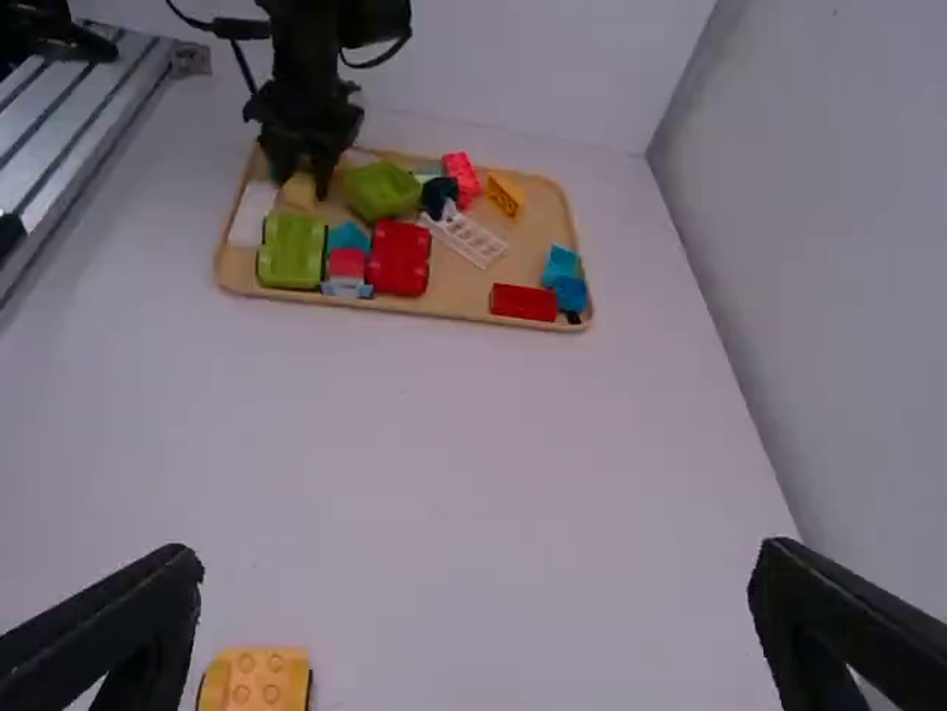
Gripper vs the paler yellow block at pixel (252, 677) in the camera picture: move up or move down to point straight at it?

down

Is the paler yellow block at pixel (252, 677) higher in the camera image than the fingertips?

no

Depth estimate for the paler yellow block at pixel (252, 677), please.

roughly 32.2 cm

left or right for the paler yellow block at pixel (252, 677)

left

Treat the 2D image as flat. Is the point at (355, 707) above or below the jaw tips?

below

